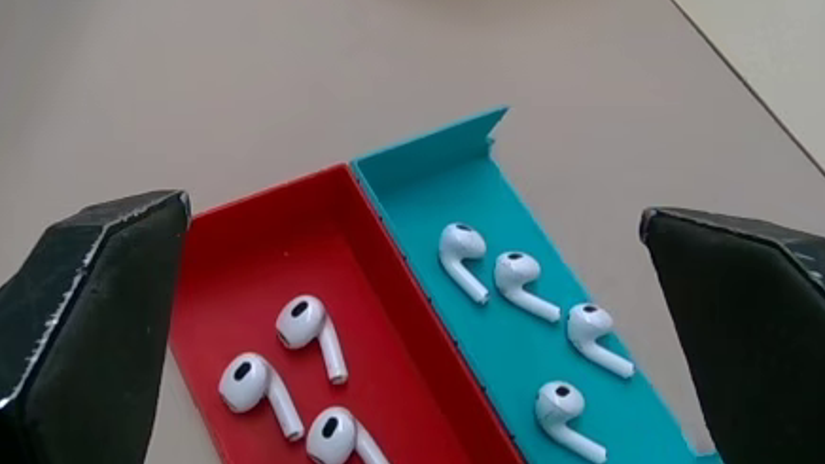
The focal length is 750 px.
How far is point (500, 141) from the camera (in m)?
0.314
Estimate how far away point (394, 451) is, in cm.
23.4
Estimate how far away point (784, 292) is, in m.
0.073
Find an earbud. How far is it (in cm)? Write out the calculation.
Pixel: (250, 379)
Endpoints: (229, 365), (301, 437)
Size in the image = sqrt((301 - 229)^2 + (437 - 365)^2) = 102 px
Physical size: about 3.1 cm
Depth = focal length * physical size / size in the image = 750 * 3.1 / 102 = 22.8 cm
